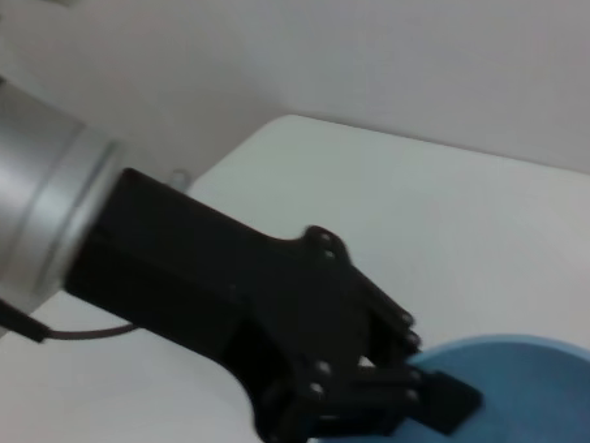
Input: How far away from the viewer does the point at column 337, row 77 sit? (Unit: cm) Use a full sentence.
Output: Measured from the camera, the point at column 337, row 77 is 67.7 centimetres away.
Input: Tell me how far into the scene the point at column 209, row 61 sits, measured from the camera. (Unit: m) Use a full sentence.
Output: The point at column 209, row 61 is at a depth of 0.803 metres.
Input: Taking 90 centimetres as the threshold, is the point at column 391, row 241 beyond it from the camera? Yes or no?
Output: No.
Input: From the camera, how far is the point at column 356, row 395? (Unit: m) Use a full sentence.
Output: The point at column 356, row 395 sits 0.253 metres from the camera.
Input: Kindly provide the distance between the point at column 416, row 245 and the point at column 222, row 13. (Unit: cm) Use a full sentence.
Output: The distance separating the point at column 416, row 245 and the point at column 222, row 13 is roughly 31.2 centimetres.
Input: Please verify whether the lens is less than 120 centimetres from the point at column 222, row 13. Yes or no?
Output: Yes.
